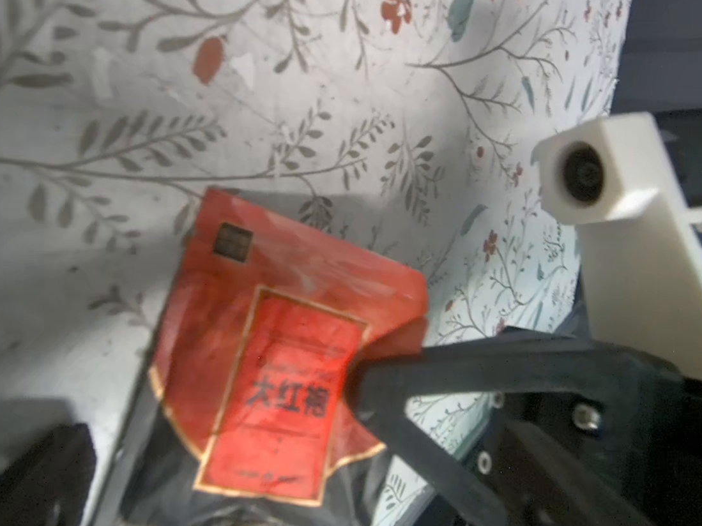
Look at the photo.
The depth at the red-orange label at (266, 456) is 0.125 metres.
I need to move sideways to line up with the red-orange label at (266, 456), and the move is 0.007 metres left.
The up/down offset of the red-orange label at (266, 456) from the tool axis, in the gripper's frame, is 0.030 metres down.
